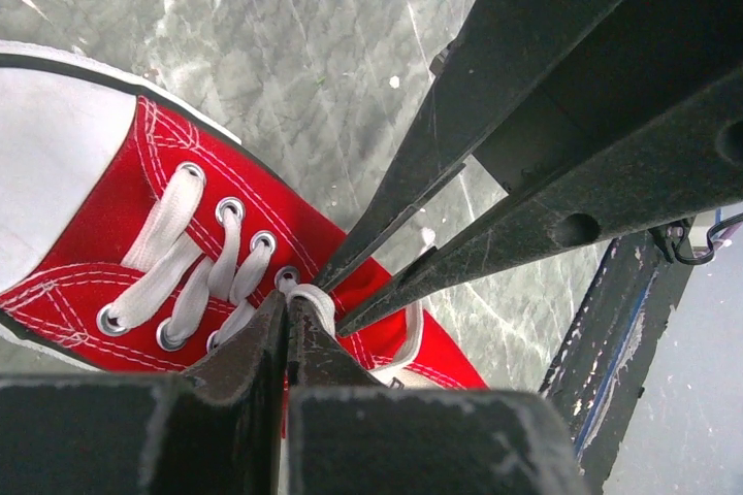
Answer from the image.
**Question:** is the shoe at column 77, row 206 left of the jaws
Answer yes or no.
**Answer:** Yes.

